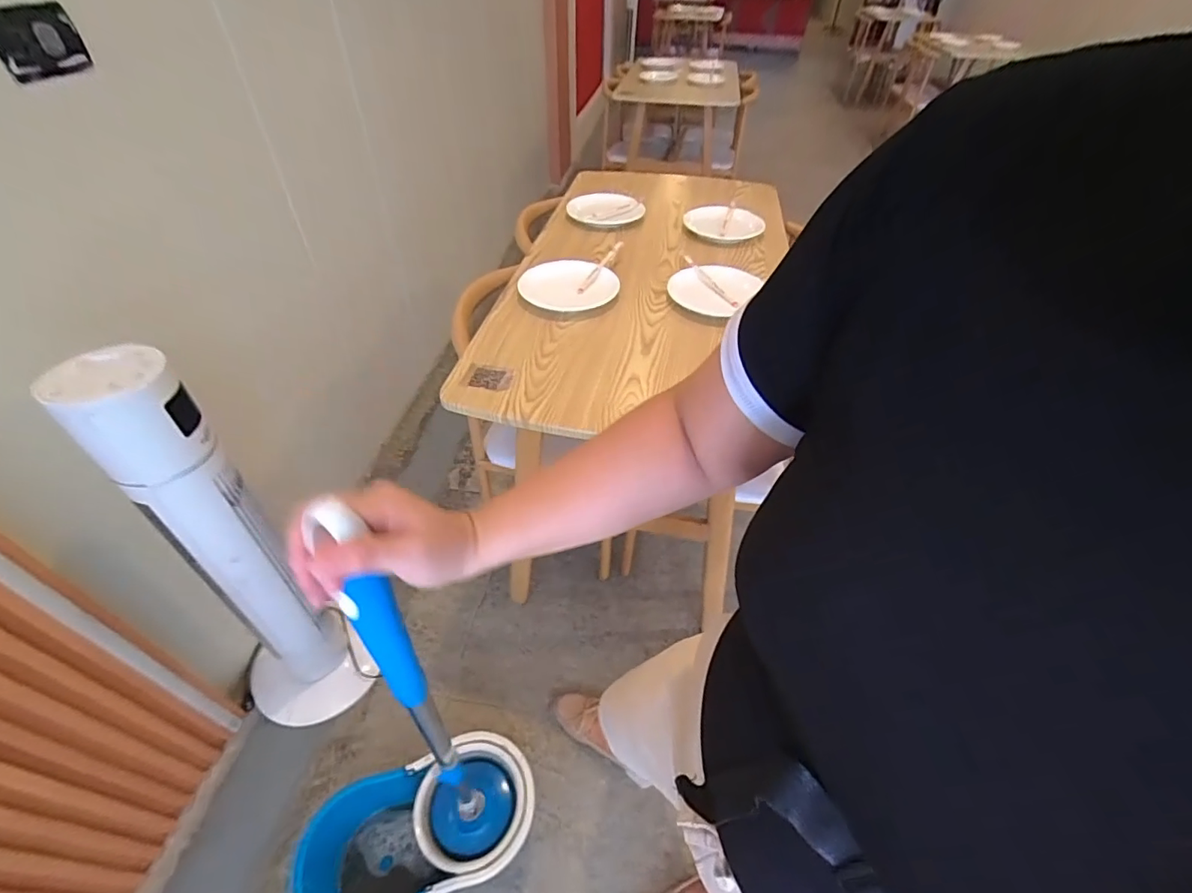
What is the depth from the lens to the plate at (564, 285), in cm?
100.7
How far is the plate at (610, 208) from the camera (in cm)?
127.9
